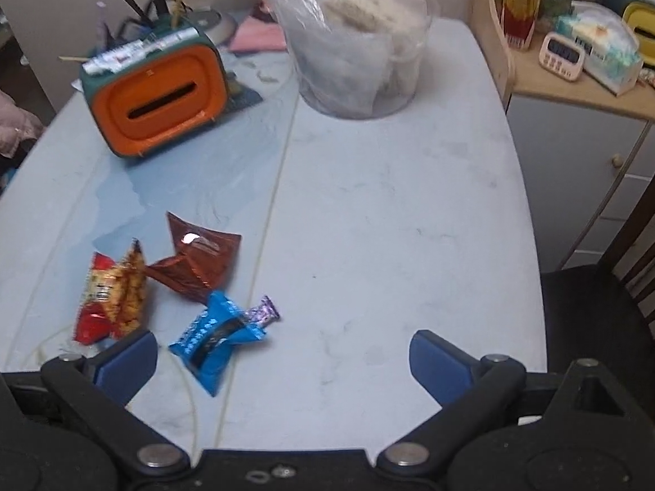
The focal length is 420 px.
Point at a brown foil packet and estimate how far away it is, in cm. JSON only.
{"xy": [195, 262], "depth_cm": 41.2}
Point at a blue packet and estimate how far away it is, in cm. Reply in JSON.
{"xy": [216, 336], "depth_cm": 37.7}
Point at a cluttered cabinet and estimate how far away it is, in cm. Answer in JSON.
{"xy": [600, 94], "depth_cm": 52.7}
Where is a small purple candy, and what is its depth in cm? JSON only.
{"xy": [264, 310], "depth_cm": 41.8}
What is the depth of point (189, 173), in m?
0.556
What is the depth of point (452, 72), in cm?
62.3
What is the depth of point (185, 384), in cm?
38.9
